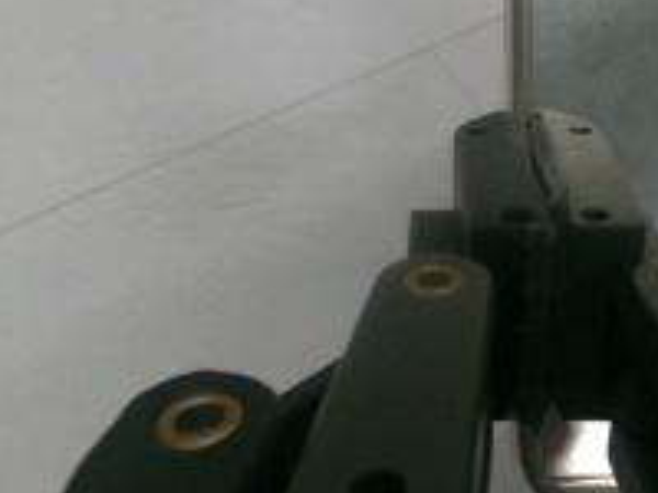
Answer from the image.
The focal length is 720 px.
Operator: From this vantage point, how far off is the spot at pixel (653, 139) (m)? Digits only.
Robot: 0.14
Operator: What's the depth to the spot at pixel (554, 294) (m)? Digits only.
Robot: 0.08
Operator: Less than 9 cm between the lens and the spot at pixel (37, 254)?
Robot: no
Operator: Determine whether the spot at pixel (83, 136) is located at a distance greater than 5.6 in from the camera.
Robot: yes
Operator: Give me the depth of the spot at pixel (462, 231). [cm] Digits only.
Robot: 9
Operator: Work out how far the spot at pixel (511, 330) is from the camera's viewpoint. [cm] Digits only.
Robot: 9
